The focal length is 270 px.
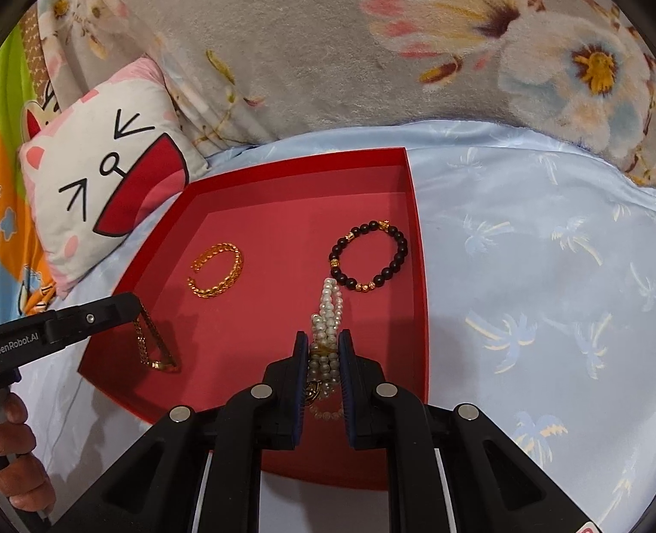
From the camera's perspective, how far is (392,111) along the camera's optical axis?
0.291 metres

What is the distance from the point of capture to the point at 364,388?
0.081 meters

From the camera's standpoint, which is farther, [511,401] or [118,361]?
[118,361]

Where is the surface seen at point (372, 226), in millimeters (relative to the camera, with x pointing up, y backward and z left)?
(33, -217, -37)

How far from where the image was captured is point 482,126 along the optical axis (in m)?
0.235

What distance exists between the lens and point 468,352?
0.139 m

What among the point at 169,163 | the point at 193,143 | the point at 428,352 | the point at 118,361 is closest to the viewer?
the point at 428,352

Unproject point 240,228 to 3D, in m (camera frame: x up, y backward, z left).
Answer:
(0.040, -0.267, 0.092)

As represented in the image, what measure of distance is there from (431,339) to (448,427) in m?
0.093

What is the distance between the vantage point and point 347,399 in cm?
7.8

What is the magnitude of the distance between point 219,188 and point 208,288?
128mm

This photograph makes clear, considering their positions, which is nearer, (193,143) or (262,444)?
(262,444)

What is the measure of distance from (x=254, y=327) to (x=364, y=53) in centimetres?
30.5

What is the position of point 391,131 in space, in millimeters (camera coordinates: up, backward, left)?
(159, -278, -74)

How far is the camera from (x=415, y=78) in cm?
23.7

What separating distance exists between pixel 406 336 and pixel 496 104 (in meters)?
0.281

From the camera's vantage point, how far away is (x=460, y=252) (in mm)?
186

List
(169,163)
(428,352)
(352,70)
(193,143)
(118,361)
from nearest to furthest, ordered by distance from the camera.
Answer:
(428,352) → (118,361) → (352,70) → (169,163) → (193,143)

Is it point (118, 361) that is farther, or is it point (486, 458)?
point (118, 361)

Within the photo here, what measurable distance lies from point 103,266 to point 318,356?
407mm

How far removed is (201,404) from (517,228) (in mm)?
277

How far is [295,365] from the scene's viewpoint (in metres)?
0.092

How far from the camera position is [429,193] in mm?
227
